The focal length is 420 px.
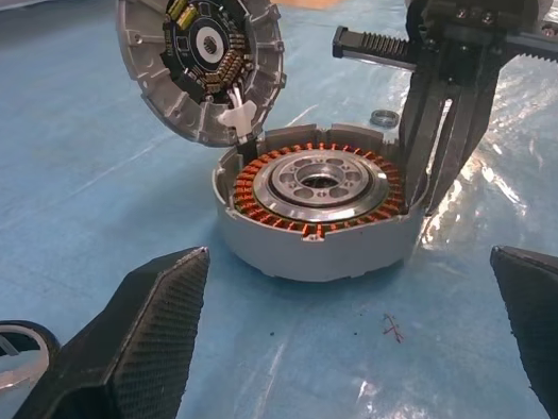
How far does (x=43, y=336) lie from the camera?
0.16 metres

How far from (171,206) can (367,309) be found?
118mm

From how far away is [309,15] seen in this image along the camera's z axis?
56.9 centimetres

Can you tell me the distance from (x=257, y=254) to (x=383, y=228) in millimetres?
51

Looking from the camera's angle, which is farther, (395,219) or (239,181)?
(239,181)

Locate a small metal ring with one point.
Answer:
[384,119]

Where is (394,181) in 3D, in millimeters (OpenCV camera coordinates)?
(53, -13, 189)

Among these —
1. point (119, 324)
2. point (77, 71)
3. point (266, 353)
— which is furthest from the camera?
point (77, 71)

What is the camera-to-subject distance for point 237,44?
20.4 centimetres

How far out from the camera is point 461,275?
0.18 metres

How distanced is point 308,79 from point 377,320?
27.0 centimetres

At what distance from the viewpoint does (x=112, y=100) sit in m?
0.34

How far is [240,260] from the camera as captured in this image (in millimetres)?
195

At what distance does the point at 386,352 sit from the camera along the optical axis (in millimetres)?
154

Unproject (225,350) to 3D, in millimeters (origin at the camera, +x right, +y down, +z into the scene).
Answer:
(-20, 53, 157)

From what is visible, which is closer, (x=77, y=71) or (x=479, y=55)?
(x=479, y=55)

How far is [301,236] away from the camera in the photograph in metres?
0.15
